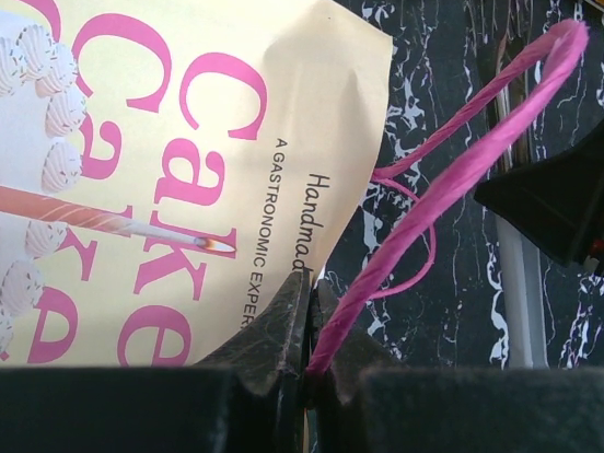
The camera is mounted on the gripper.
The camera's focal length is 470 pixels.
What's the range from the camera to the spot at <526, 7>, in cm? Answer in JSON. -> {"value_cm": 42.5}
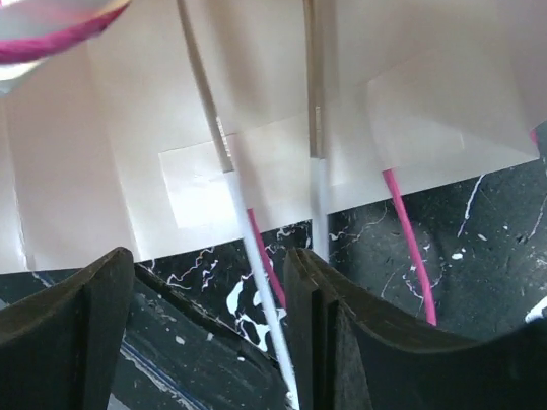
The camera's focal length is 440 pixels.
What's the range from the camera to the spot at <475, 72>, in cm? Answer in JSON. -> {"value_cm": 20.7}
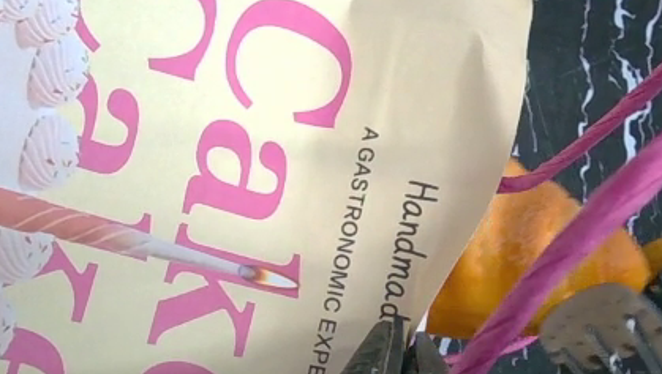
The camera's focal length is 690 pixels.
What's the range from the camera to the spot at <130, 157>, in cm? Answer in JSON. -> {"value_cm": 16.3}
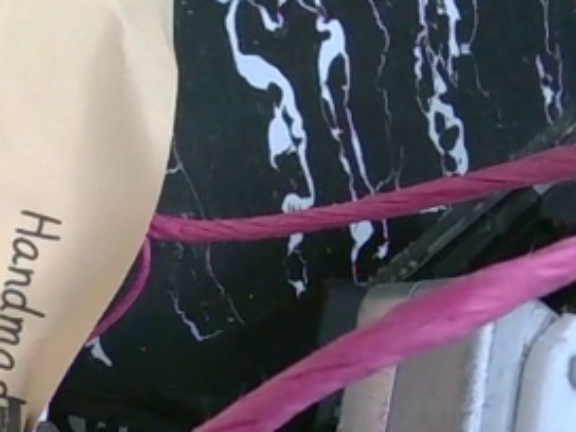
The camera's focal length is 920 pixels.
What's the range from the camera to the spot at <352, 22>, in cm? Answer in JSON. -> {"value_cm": 40.8}
